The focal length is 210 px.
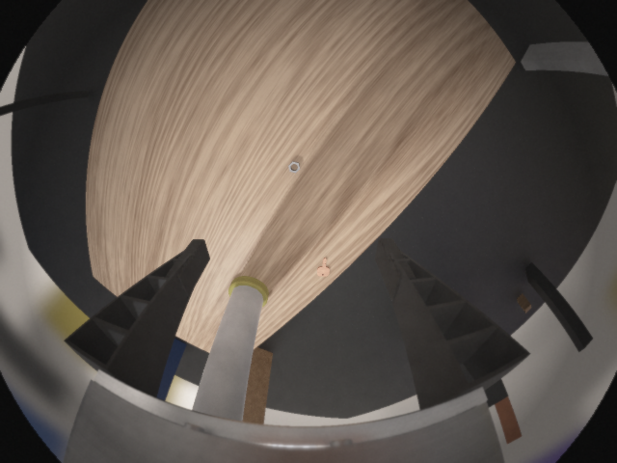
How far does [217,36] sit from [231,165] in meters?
0.225

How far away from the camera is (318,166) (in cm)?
31.4

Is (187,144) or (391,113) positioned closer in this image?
(391,113)

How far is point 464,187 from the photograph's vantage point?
1.027 metres

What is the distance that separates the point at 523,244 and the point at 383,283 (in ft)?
4.932

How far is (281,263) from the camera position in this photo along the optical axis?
408mm

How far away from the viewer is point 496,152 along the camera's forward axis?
0.893m

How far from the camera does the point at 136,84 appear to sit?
22.5 cm

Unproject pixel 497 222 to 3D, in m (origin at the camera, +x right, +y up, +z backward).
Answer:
(1.428, 0.069, -1.132)

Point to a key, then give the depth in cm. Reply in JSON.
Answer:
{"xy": [323, 269], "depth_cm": 40.8}

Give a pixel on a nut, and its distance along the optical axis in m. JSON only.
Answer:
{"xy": [291, 169], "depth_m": 0.311}

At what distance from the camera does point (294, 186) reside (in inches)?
13.03

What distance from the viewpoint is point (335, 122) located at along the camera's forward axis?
28.0cm

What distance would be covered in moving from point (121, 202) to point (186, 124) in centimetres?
25.5

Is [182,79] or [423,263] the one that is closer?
[182,79]

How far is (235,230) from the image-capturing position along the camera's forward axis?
1.220ft

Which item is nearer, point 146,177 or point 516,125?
point 146,177

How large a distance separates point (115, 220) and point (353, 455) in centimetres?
59.8

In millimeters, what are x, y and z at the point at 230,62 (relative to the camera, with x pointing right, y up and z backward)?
(-117, 255, -230)
